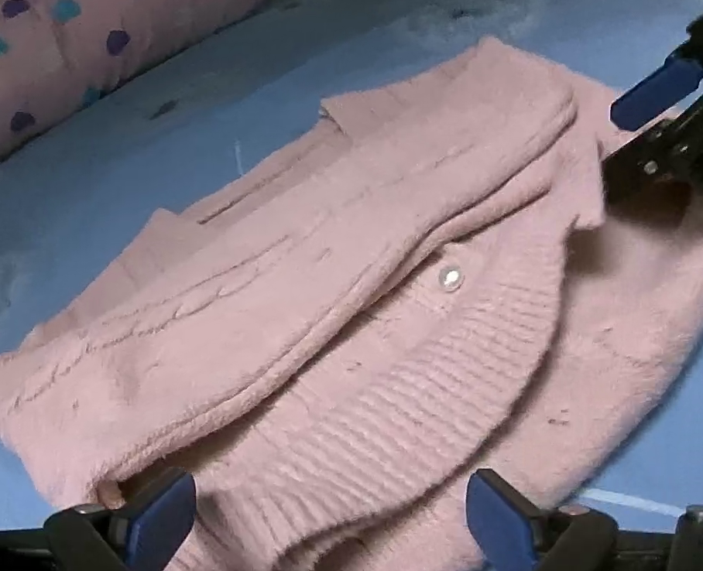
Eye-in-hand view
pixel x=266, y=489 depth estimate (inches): 7.0
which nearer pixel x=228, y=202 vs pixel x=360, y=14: pixel x=228, y=202
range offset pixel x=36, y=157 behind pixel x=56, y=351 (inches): 17.4
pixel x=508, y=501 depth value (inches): 4.6
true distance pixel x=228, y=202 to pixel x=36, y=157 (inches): 19.6
